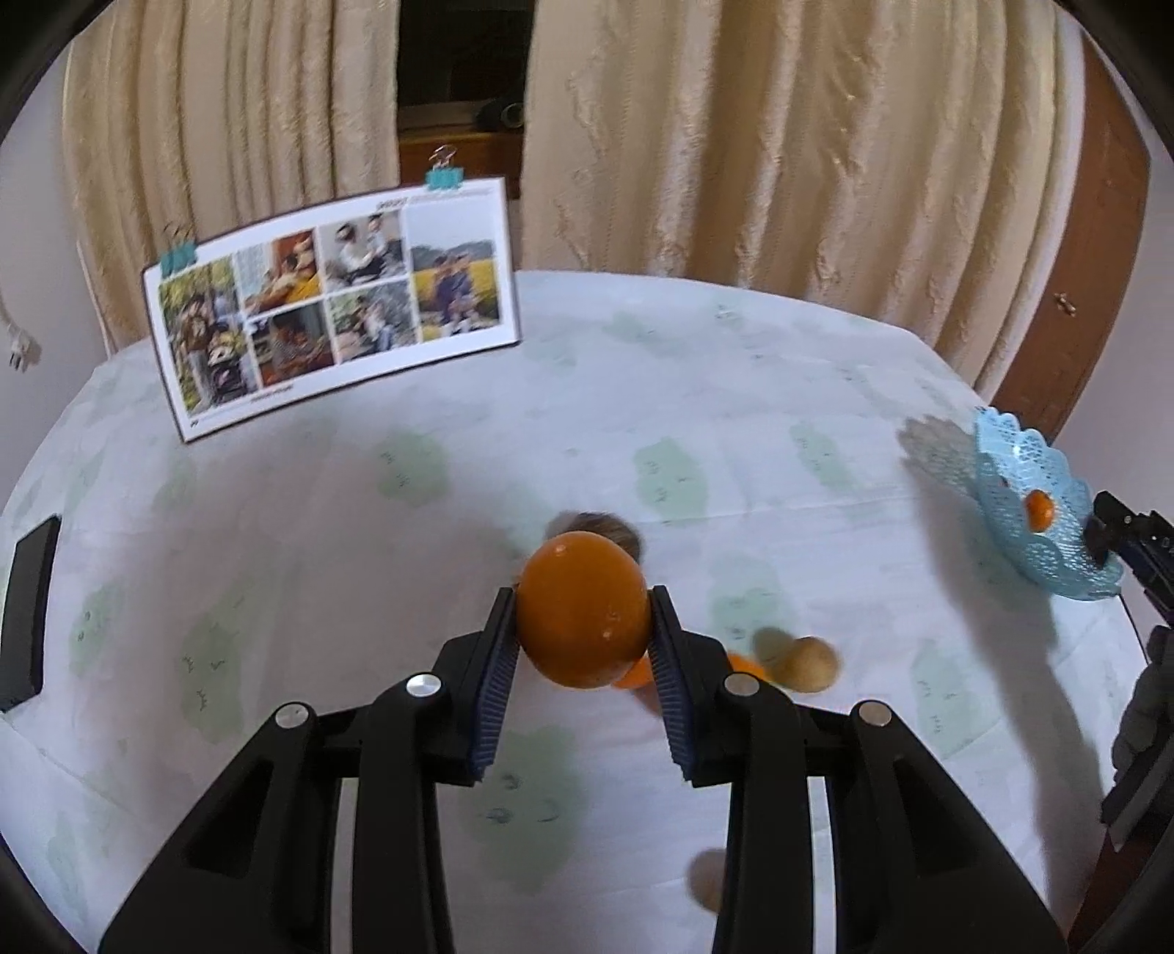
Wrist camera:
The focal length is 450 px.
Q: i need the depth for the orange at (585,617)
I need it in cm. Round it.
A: About 10 cm.
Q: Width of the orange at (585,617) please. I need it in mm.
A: 32 mm
